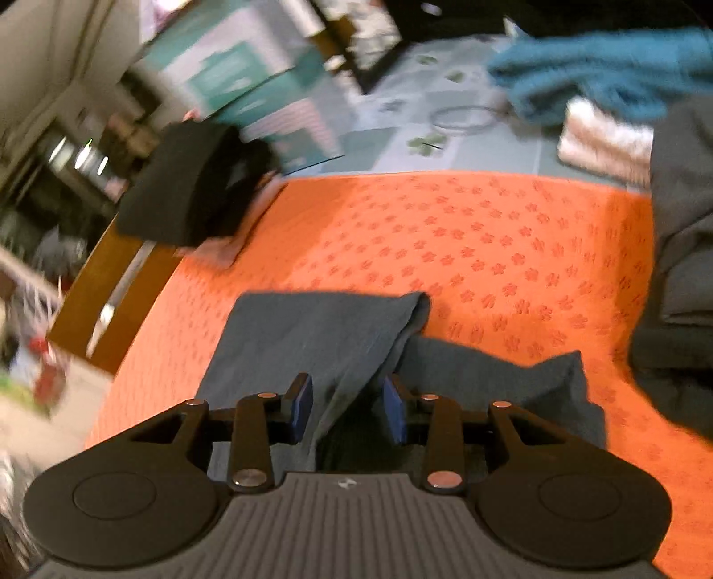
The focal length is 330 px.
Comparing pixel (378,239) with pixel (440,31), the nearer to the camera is pixel (378,239).
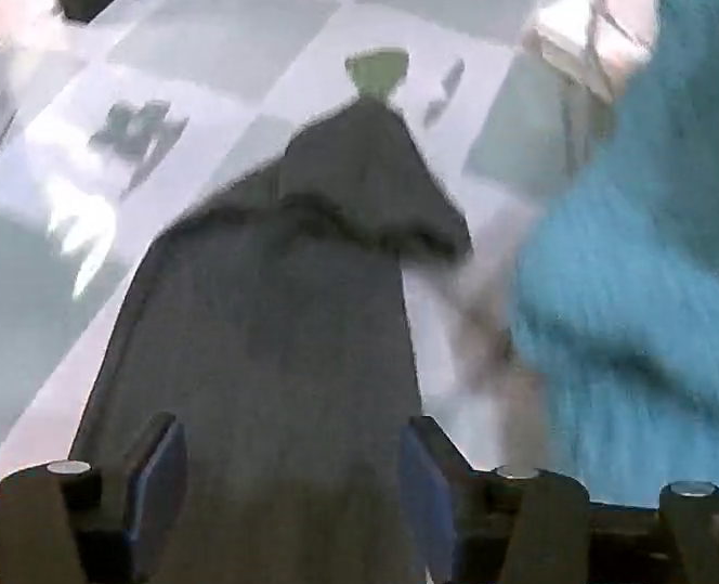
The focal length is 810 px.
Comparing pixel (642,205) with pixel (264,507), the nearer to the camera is pixel (642,205).
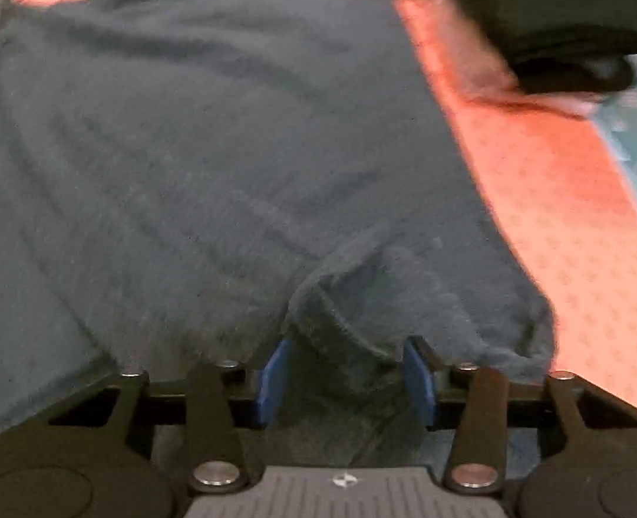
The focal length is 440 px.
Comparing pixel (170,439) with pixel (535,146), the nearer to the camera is pixel (170,439).
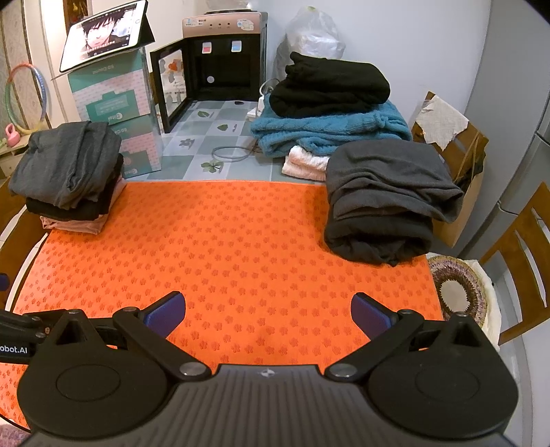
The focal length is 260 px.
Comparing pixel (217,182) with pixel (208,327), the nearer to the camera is pixel (208,327).
